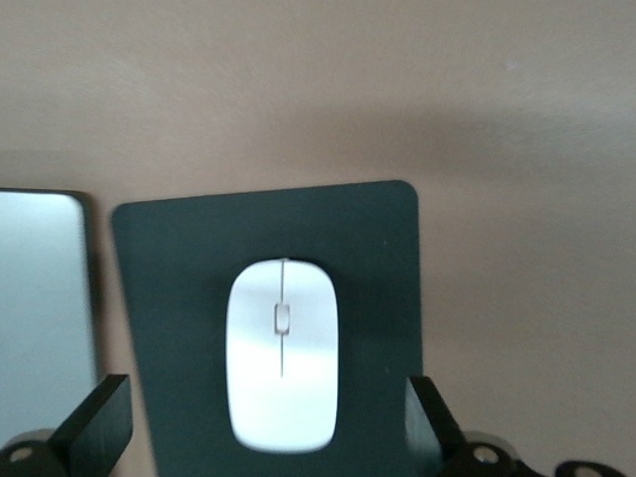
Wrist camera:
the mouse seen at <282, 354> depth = 0.243 m.
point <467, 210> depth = 0.245 m.
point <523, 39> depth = 0.225 m.
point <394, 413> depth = 0.274 m.
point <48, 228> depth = 0.232 m.
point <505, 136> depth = 0.236 m.
